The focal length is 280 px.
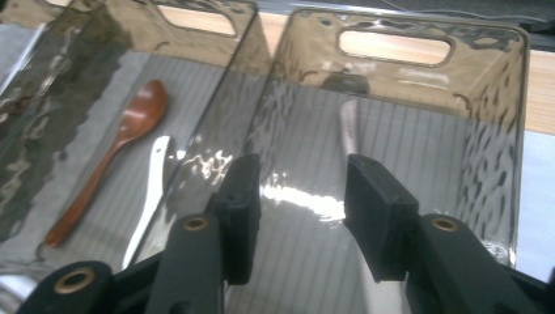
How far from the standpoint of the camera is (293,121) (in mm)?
260

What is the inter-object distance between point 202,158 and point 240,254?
0.14 meters

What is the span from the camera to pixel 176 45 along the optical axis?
307 millimetres

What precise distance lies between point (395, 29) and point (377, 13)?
0.02 meters

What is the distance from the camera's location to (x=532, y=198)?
20.6 cm

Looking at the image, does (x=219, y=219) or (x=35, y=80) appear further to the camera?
(x=35, y=80)

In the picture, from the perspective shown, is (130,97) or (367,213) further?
(130,97)

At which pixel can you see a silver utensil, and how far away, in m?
(350, 124), 0.250 m

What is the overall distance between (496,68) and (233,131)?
201 mm

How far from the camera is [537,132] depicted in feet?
0.73

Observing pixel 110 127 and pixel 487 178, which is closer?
pixel 487 178

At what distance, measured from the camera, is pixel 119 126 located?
274 mm

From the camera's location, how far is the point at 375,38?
8.53 inches

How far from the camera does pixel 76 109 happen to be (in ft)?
0.94

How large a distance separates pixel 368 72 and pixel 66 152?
0.30 m

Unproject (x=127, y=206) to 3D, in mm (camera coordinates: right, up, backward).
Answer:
(-138, -44, -263)

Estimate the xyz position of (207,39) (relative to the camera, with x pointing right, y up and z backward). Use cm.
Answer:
(-7.0, 12.0, -28.8)

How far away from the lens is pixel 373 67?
0.799 ft
